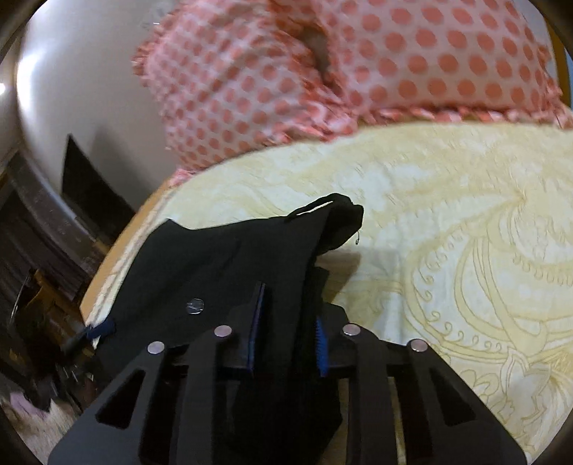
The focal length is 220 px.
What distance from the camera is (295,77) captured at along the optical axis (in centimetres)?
31.6

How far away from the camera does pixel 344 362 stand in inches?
2.48

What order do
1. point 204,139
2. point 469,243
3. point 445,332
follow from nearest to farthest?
point 445,332, point 469,243, point 204,139

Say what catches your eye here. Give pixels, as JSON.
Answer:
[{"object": "pants", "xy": [229, 264]}, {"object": "silver button", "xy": [195, 305]}]

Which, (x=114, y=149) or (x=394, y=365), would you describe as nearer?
(x=394, y=365)

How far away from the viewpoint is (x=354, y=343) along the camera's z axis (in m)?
0.069

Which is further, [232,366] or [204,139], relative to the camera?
[204,139]

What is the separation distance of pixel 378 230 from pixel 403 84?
0.223m

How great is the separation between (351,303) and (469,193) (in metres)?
0.136

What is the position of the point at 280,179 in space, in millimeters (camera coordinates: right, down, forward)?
(-8, -70, 288)

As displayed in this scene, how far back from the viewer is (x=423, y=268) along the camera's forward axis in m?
0.125

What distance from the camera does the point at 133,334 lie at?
18.5cm

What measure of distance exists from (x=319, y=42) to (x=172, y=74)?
12.98 inches

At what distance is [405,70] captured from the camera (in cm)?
20.5

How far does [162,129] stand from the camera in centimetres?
62.4

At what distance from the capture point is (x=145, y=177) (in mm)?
861

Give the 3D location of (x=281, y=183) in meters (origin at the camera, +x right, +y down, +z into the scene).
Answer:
(-0.007, -0.063, 0.280)

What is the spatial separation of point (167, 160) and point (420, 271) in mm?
874
